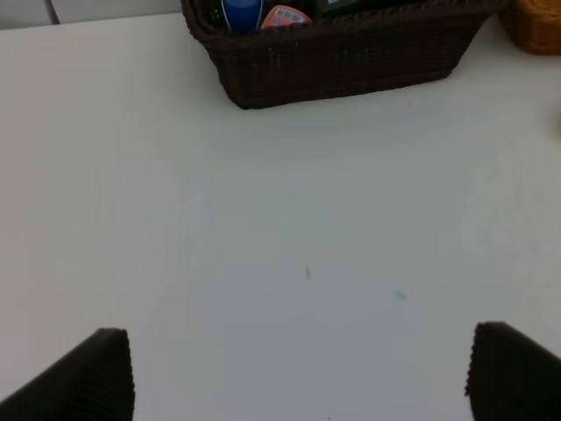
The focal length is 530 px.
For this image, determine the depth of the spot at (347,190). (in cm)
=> The depth is 44.7 cm.
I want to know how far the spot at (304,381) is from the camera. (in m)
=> Approximately 0.355 m.
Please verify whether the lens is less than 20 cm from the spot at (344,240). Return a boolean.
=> false
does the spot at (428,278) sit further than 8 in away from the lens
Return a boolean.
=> true
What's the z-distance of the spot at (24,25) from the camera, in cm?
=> The depth is 57.6 cm.
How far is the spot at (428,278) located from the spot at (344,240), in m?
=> They're about 0.069 m apart.
